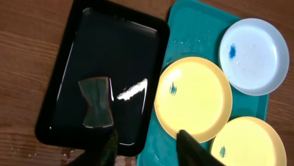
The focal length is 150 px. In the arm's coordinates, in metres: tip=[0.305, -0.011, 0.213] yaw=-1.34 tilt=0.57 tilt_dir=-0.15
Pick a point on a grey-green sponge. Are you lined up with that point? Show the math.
Grey-green sponge: pixel (96, 102)
Where the gripper would land: (122, 107)
Gap right in the picture ≈ -0.049 m
Gap up in the picture ≈ 0.011 m
Picture right, in the arm's axes = (cos(yaw), sin(yaw)) = (cos(-1.34), sin(-1.34)) = (0.229, -0.973)
Picture up, in the arm's axes = (-sin(yaw), cos(yaw)) = (0.973, 0.229)
Move = gap right × picture right + gap up × picture up = -0.049 × (0.229, -0.973) + 0.011 × (0.973, 0.229) = (-0.001, 0.050) m
Target = tip + move = (0.305, -0.011) + (-0.001, 0.050) = (0.304, 0.039) m
Length of the move = √((-0.001)² + 0.050²) = 0.050 m
Lined up (within 0.02 m)? 0.050 ≥ 0.02, so no
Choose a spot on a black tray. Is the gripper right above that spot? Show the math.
Black tray: pixel (114, 50)
Where the gripper would land: (122, 107)
Gap right in the picture ≈ -0.016 m
Gap up in the picture ≈ 0.116 m
Picture right, in the arm's axes = (cos(yaw), sin(yaw)) = (cos(-1.34), sin(-1.34)) = (0.229, -0.973)
Picture up, in the arm's axes = (-sin(yaw), cos(yaw)) = (0.973, 0.229)
Move = gap right × picture right + gap up × picture up = -0.016 × (0.229, -0.973) + 0.116 × (0.973, 0.229) = (0.109, 0.042) m
Target = tip + move = (0.305, -0.011) + (0.109, 0.042) = (0.414, 0.031) m
Length of the move = √(0.109² + 0.042²) = 0.117 m
Lined up (within 0.02 m)? 0.117 ≥ 0.02, so no
